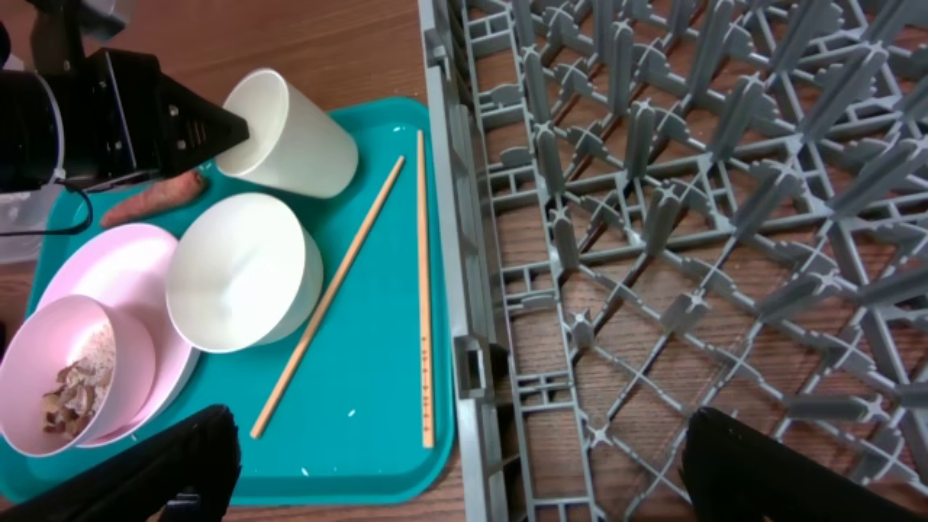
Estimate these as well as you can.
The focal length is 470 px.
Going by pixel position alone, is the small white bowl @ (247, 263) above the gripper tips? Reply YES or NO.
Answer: YES.
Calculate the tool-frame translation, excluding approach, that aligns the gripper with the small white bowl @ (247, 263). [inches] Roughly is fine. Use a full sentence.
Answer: Move the gripper 7 inches to the left and 4 inches down.
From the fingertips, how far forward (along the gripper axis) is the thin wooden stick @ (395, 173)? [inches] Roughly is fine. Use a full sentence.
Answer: Along where the gripper points, the separation between its tips and the thin wooden stick @ (395, 173) is 12 inches.
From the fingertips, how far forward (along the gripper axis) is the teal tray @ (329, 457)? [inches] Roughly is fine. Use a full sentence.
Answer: Along where the gripper points, the separation between its tips and the teal tray @ (329, 457) is 7 inches.
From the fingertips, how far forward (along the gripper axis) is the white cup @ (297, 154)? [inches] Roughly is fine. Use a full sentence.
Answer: Along where the gripper points, the separation between its tips and the white cup @ (297, 154) is 10 inches.
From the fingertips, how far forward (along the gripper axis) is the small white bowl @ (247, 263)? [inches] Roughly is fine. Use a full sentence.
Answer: Along where the gripper points, the separation between its tips and the small white bowl @ (247, 263) is 11 inches.
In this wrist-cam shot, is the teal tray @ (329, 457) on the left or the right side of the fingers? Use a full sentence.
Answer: In the photo, the teal tray @ (329, 457) is found to the left of the gripper.
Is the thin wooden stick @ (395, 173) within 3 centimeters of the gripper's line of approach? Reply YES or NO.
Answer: NO
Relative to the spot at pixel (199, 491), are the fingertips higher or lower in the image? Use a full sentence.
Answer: In the image, the fingertips appear higher than the spot at pixel (199, 491).
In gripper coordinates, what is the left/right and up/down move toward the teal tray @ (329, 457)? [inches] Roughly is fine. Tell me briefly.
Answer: Shift 4 inches to the left and 8 inches down.
